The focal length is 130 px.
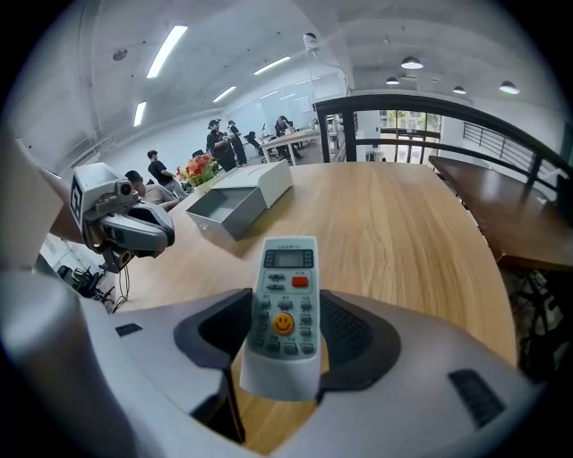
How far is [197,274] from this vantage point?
0.746 ft

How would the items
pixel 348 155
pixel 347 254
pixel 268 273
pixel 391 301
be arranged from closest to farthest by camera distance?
1. pixel 268 273
2. pixel 391 301
3. pixel 347 254
4. pixel 348 155

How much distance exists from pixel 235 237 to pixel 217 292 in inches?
4.60

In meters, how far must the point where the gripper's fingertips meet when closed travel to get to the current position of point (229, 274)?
0.145

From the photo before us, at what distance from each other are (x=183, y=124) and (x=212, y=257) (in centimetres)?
622.5

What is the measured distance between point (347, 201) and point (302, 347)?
27.6cm

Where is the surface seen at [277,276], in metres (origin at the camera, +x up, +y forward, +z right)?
(-0.040, 0.100, -0.009)

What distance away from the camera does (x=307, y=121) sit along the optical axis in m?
3.923

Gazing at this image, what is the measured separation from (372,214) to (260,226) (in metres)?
0.231

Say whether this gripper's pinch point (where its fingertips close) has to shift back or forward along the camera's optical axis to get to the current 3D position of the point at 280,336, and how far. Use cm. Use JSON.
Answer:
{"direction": "back", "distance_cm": 3.0}

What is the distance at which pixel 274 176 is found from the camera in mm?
335

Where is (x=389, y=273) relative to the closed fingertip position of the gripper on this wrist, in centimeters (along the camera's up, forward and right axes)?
(-1.1, 4.2, 13.9)

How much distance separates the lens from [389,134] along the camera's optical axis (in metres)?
4.791

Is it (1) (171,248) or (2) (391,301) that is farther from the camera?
(1) (171,248)

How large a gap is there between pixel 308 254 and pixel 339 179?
33.2cm

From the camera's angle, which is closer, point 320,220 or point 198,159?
point 320,220

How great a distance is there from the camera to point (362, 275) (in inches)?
6.20

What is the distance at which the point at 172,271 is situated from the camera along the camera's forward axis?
0.249 m

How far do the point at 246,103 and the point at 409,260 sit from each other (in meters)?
6.413

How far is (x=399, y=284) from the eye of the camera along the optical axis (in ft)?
0.436

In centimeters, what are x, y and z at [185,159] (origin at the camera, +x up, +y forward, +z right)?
(244.4, 397.7, -384.8)

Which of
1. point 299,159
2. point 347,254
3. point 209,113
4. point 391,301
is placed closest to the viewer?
point 391,301

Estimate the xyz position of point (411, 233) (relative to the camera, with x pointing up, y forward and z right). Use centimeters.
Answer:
(-1.4, 17.7, 20.3)

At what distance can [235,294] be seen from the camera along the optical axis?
0.080 meters

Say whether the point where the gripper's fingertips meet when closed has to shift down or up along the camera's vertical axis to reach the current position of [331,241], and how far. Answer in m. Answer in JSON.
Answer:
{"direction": "up", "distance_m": 0.027}

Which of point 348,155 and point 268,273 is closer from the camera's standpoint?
point 268,273

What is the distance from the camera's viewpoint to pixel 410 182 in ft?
0.923
